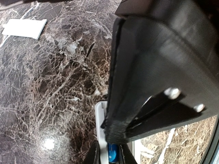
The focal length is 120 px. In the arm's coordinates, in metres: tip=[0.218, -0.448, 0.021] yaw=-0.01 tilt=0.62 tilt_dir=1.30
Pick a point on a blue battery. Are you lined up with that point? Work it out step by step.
Blue battery: at (112, 152)
Where the gripper would land if it went straight down: (109, 144)
Offset right in the image ≈ 0.001 m
Offset up in the image ≈ -0.004 m
Image right, in the arm's axes = (cos(yaw), sin(yaw)) = (cos(-0.01), sin(-0.01)) = (1.000, -0.010)
Image up, in the arm's axes = (-sin(yaw), cos(yaw)) = (0.010, 1.000)
Move = offset right × image right + offset up × image up = 0.001 × (1.000, -0.010) + (-0.004) × (0.010, 1.000) = (0.001, -0.004) m
Goal = tip + move = (0.218, -0.448) + (0.001, -0.004) = (0.219, -0.452) m
Length of the move = √(0.001² + (-0.004)²) = 0.004 m
Lined up (within 0.02 m)? 0.004 < 0.02, so yes
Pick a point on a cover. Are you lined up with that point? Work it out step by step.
Cover: at (24, 28)
Where the gripper would land if it went straight down: (109, 144)
Offset right in the image ≈ -0.098 m
Offset up in the image ≈ 0.120 m
Image right, in the arm's axes = (cos(yaw), sin(yaw)) = (cos(-0.01), sin(-0.01)) = (1.000, -0.010)
Image up, in the arm's axes = (-sin(yaw), cos(yaw)) = (0.010, 1.000)
Move = offset right × image right + offset up × image up = -0.098 × (1.000, -0.010) + 0.120 × (0.010, 1.000) = (-0.097, 0.121) m
Goal = tip + move = (0.218, -0.448) + (-0.097, 0.121) = (0.121, -0.327) m
Length of the move = √((-0.097)² + 0.121²) = 0.155 m
Lined up (within 0.02 m)? 0.155 ≥ 0.02, so no
